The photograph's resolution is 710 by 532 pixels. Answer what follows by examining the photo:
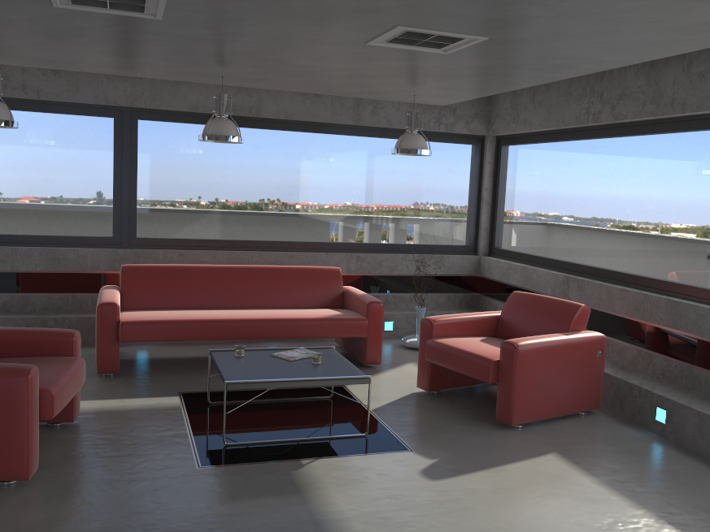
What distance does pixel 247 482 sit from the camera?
4.22 meters

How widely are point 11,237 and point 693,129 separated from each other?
6.53m

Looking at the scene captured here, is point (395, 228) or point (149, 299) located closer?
point (149, 299)

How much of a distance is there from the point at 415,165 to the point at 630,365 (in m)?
3.67

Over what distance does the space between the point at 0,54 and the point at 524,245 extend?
18.4ft

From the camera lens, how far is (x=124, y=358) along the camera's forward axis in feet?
22.8

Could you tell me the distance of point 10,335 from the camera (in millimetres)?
4875

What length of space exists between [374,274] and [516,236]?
175cm

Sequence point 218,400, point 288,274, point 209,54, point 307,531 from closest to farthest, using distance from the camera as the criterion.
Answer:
point 307,531 < point 209,54 < point 218,400 < point 288,274

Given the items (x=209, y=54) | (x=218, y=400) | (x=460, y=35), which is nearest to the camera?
(x=460, y=35)

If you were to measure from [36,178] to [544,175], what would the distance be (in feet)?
17.8

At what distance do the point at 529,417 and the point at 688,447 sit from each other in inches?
44.3

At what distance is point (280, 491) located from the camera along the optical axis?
4111 millimetres

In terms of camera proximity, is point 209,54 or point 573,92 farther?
point 573,92

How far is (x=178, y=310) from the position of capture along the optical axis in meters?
6.84

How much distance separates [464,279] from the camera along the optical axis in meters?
8.99

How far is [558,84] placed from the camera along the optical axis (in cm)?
742

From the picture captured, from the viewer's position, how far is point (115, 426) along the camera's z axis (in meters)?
5.08

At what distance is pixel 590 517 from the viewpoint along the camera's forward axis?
12.9 ft

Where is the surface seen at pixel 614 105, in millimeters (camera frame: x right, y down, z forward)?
(2374, -1466, 6551)

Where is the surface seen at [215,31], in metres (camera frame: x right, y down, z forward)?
(-0.84, -1.42, 4.40)

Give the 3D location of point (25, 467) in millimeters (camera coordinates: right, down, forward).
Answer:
(-1812, 1111, 4011)

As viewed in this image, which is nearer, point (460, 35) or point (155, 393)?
point (460, 35)
